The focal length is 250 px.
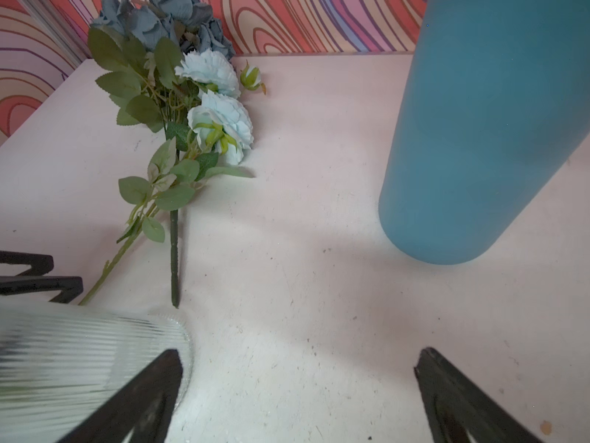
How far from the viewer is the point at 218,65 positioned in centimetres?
28.6

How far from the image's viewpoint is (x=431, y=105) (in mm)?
120

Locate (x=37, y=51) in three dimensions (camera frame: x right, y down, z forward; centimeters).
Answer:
(-54.8, -34.0, 53.1)

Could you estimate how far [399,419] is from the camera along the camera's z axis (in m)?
0.17

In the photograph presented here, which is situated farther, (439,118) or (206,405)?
(206,405)

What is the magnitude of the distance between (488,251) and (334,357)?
0.512 feet

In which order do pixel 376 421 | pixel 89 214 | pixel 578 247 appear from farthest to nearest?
pixel 89 214 > pixel 578 247 > pixel 376 421

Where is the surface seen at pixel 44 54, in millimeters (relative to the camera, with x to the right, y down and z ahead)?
(-546, -341, 543)

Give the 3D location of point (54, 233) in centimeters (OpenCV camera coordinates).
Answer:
(-31.5, 1.5, 32.7)

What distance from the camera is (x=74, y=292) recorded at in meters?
0.22

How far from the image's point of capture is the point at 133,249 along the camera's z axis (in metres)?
0.29

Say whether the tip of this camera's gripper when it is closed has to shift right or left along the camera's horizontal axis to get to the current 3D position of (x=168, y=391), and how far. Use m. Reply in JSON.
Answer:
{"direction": "left", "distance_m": 0.043}

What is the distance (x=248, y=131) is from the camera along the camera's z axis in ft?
0.96

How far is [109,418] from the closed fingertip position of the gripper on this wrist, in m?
0.06

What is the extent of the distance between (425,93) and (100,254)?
14.06 inches

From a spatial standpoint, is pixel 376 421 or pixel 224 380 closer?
pixel 376 421

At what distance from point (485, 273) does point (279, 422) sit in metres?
0.20

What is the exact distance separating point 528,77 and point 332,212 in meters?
0.18

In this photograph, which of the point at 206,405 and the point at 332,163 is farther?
the point at 332,163

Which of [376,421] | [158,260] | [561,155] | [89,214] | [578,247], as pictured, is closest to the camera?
[561,155]

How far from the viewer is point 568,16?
7.2 centimetres

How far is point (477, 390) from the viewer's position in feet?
0.23

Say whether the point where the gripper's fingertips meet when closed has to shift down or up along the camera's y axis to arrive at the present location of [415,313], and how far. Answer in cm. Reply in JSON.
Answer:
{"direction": "down", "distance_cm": 2.1}

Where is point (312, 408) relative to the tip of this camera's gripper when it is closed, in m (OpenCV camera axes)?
(0.013, 0.082, 0.093)

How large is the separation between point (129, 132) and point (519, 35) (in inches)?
18.54

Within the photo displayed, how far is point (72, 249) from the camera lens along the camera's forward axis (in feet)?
1.01

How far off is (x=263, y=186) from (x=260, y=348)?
6.38 inches
